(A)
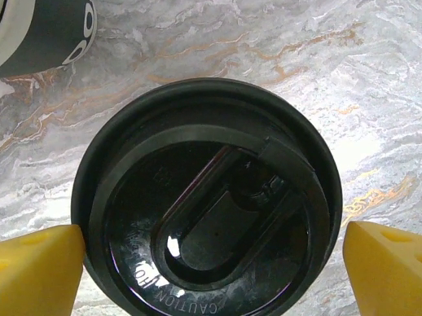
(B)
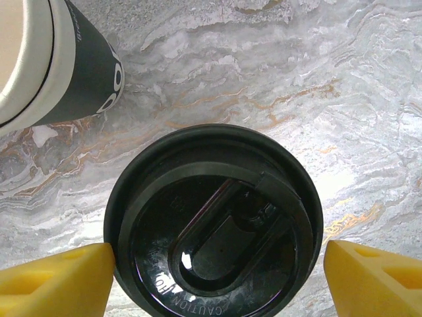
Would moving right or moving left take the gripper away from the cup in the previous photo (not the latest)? right
